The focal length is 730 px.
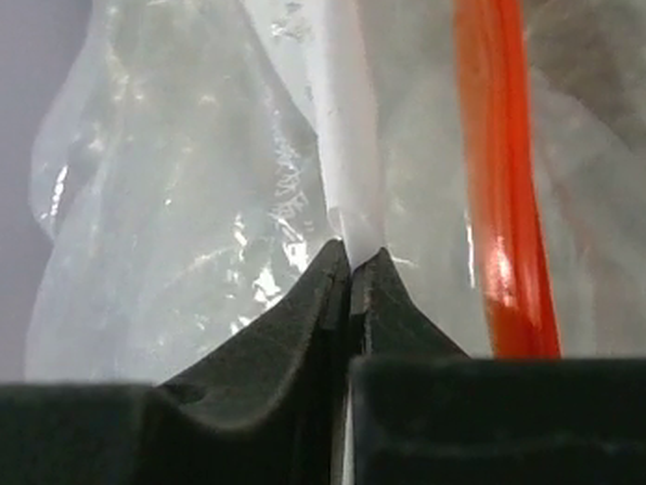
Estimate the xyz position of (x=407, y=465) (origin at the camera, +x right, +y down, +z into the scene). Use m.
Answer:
(0.004, 0.009, 0.032)

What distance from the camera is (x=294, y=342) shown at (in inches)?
3.62

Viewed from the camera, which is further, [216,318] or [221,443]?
[216,318]

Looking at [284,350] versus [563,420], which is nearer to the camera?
[563,420]

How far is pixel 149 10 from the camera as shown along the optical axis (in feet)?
1.16

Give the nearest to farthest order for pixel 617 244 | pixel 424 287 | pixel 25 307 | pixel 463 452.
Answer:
1. pixel 463 452
2. pixel 617 244
3. pixel 424 287
4. pixel 25 307

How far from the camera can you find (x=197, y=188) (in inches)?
12.74

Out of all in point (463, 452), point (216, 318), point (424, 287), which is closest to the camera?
point (463, 452)

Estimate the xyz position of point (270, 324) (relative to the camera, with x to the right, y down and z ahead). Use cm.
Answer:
(-0.7, 1.1, 9.9)

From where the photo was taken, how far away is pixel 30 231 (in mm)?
597

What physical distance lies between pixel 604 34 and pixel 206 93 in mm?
209

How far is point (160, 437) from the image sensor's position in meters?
0.04

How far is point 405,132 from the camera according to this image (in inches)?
8.07

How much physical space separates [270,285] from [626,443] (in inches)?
10.25

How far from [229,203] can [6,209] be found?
337 mm

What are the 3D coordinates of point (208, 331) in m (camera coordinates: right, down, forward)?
(-0.047, 0.036, 0.313)

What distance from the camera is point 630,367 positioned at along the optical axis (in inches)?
1.31

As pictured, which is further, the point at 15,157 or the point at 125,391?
the point at 15,157

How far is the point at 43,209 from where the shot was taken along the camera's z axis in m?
0.57

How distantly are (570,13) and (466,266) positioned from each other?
0.240 feet

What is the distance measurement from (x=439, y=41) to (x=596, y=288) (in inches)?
2.94

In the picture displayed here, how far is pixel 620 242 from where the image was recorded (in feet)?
0.50
